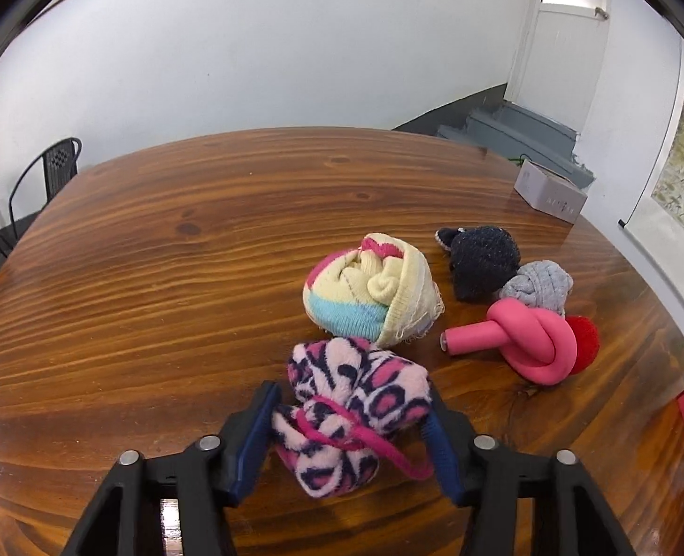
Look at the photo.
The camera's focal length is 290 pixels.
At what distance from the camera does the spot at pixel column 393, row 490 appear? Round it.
10 cm.
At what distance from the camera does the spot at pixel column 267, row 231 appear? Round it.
23 cm.
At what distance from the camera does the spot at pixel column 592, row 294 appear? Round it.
23 cm.
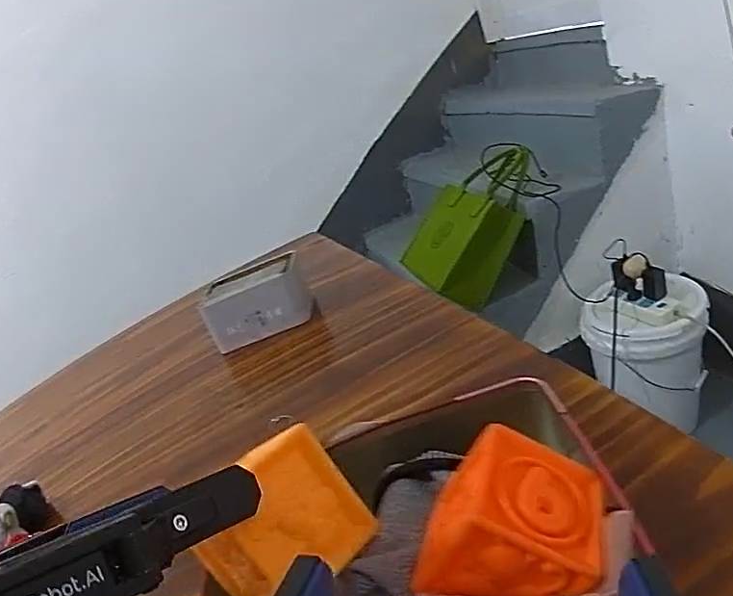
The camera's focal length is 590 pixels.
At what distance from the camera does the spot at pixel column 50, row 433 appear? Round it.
65 cm.
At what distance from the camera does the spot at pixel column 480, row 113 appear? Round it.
183 cm.
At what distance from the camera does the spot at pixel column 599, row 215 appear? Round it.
135 cm.
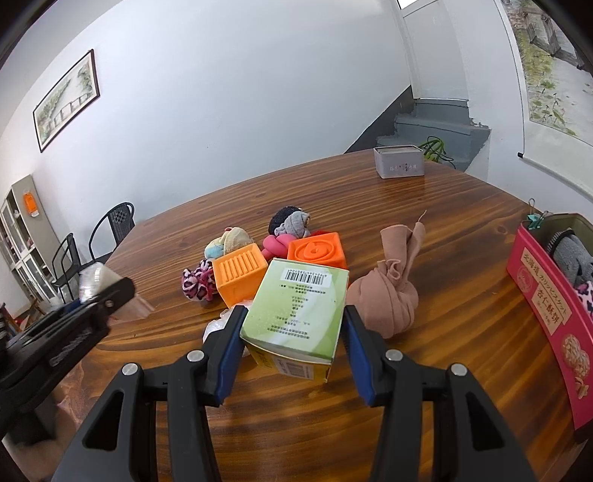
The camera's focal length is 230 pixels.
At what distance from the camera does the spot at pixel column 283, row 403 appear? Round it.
14 cm.
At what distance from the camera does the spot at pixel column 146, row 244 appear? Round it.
51 cm.
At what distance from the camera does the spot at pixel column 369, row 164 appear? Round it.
60 cm.
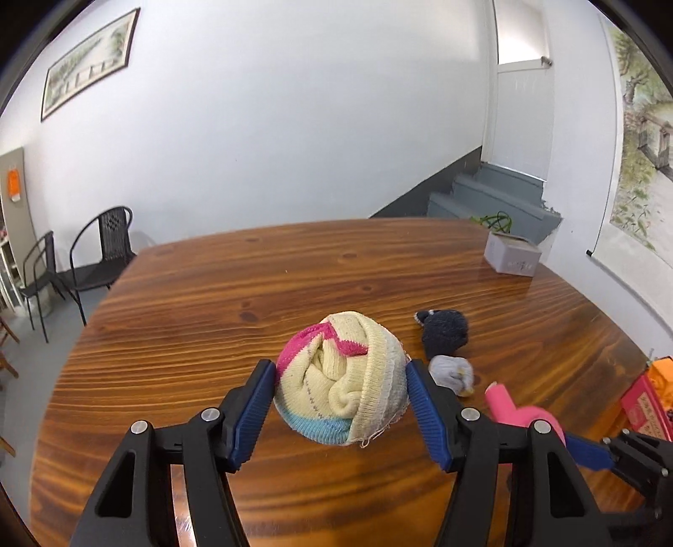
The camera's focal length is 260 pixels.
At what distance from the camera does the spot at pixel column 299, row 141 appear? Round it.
146 cm.
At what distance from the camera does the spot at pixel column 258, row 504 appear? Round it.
14 cm.
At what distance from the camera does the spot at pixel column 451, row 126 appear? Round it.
153 cm.
